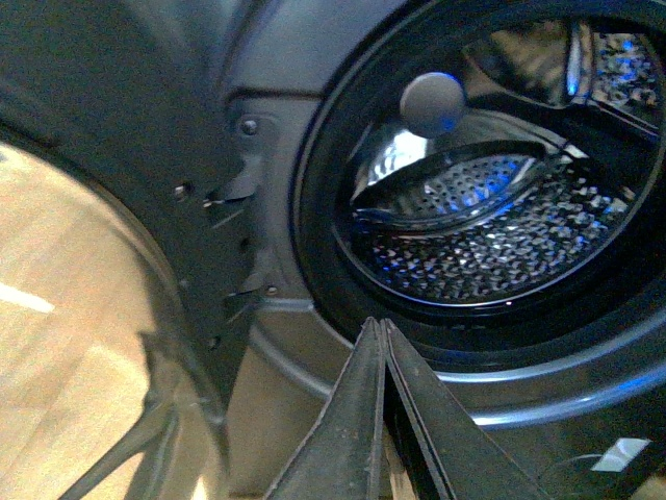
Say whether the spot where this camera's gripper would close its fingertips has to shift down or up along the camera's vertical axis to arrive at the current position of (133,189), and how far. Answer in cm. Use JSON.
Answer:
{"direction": "up", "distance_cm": 4.9}

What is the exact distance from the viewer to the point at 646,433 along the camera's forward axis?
467 mm

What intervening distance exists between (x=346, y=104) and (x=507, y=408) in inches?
14.58

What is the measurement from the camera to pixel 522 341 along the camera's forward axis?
44.3 centimetres

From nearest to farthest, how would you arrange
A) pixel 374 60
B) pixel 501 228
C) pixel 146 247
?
pixel 146 247
pixel 374 60
pixel 501 228

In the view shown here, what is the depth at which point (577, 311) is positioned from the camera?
0.440 meters

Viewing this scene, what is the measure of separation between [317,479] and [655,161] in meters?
0.498

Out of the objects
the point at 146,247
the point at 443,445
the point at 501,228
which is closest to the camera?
the point at 443,445

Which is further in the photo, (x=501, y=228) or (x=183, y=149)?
(x=501, y=228)

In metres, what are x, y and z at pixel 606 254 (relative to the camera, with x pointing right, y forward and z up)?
(0.299, 0.450, 0.001)

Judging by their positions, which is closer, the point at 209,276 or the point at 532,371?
the point at 209,276

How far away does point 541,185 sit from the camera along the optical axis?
2.553 ft

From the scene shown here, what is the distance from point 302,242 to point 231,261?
73 mm

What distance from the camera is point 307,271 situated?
358 mm

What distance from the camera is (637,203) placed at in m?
0.416

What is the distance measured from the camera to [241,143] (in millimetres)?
282

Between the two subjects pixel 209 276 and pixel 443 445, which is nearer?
pixel 443 445

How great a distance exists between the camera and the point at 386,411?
0.082 metres

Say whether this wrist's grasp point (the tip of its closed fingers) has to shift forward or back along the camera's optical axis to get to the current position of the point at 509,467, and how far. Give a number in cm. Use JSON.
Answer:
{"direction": "back", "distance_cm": 4.2}

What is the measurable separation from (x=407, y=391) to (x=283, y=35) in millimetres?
234

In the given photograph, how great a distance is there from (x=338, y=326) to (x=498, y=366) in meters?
0.178

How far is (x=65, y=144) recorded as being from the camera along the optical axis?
155 mm

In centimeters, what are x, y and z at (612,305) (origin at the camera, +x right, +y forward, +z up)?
(28.3, 41.6, -5.0)

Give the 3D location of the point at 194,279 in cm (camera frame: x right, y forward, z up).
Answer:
(-8.3, 24.9, -1.4)

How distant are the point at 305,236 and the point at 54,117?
0.677 ft

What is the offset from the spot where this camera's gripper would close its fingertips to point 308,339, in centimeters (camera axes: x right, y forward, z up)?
(-3.3, 29.7, -6.1)

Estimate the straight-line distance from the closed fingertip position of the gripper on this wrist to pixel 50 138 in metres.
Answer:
0.138
